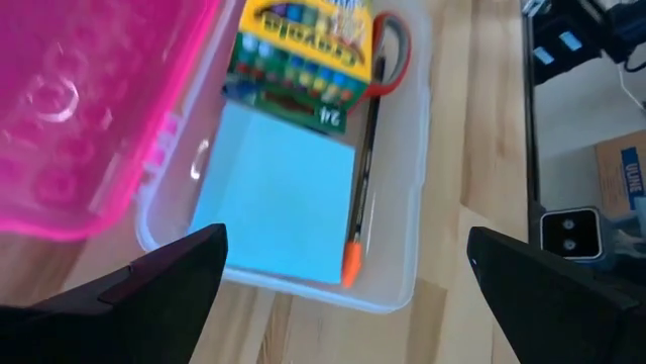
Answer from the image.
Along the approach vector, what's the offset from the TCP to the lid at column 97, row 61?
Approximately 0.065 meters.
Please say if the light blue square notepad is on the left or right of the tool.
Left.
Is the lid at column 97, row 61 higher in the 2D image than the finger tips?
Yes.
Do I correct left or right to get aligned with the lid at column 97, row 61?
Left.
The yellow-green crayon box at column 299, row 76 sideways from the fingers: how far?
0.024 meters left.
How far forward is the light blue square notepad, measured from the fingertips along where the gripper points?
Approximately 0.059 meters.
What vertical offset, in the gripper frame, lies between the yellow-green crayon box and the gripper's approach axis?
0.051 meters up.
